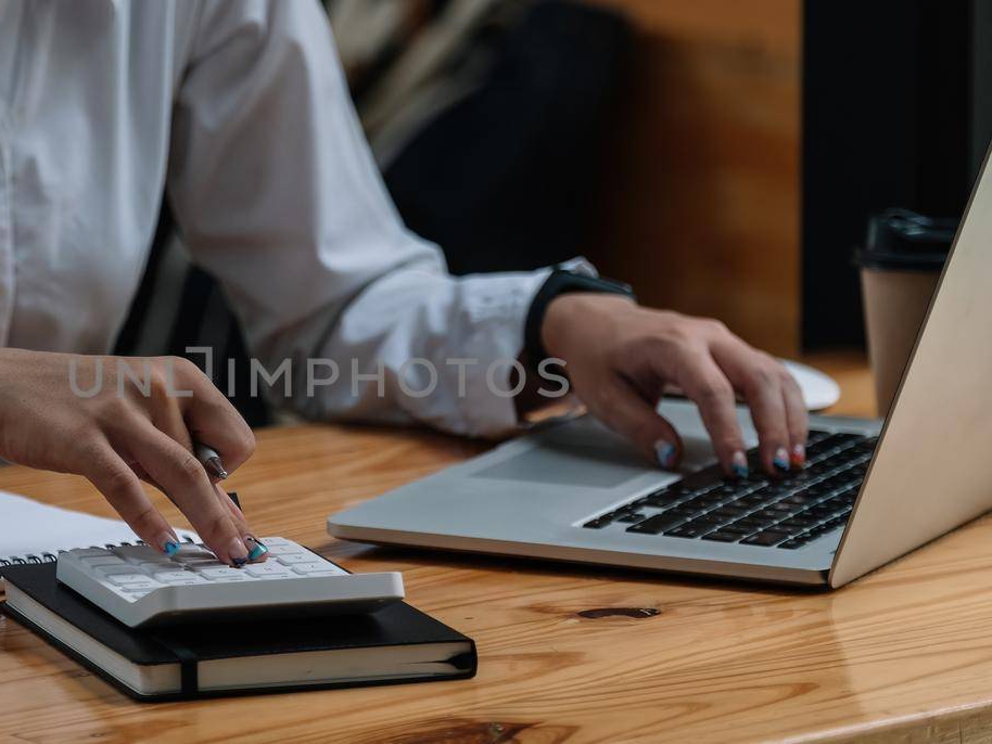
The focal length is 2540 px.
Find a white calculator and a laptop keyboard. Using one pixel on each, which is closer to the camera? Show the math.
White calculator: at (219, 584), depth ~ 93.1 cm
Laptop keyboard: at (758, 498), depth ~ 116.3 cm
Depths: 93.1 < 116.3
Closer: white calculator
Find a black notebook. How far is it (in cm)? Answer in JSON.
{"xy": [237, 648], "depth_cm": 92.4}
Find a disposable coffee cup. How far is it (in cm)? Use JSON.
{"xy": [899, 289], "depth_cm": 136.8}
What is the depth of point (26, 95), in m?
1.409
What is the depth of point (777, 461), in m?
1.208
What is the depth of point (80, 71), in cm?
144.0
